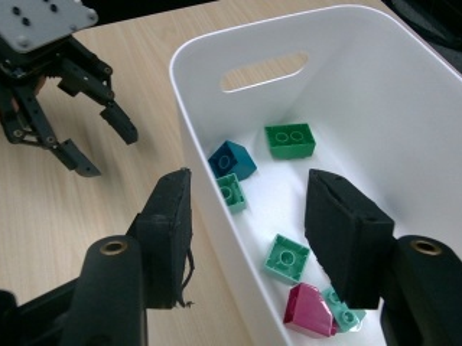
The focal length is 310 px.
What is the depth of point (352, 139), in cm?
31.4
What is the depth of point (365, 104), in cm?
28.4
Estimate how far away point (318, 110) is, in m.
0.33
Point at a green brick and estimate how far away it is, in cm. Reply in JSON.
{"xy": [290, 140], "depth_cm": 32.4}
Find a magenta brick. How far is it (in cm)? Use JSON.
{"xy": [309, 309], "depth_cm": 23.4}
